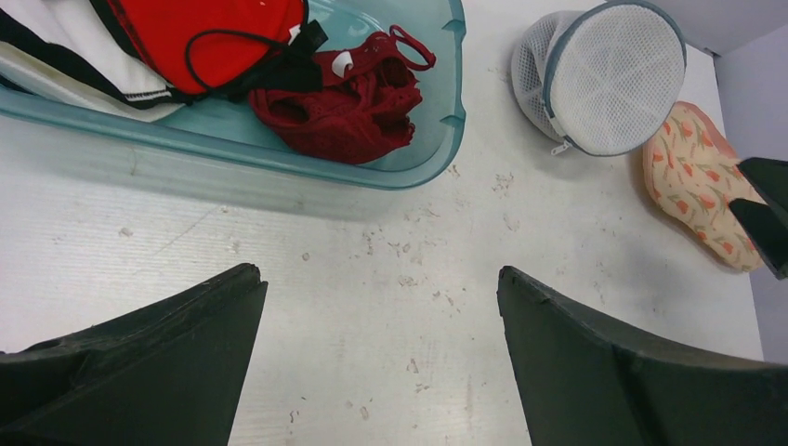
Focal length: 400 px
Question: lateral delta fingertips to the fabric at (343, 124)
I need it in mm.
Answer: left by 31

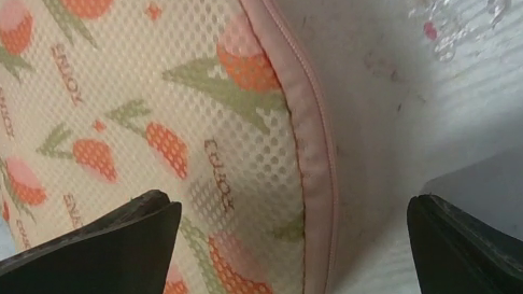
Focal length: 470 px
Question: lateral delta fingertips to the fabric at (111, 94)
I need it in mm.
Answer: left by 62

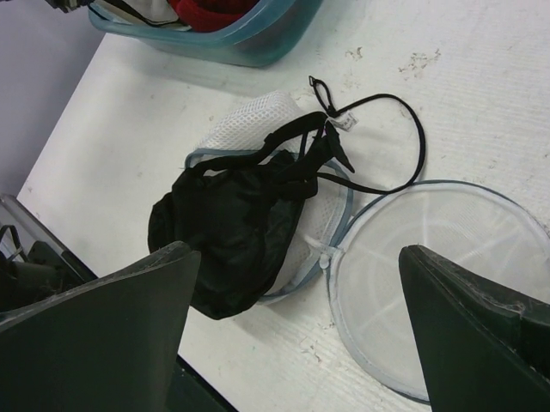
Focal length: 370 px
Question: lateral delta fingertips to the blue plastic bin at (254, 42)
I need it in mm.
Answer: left by 46

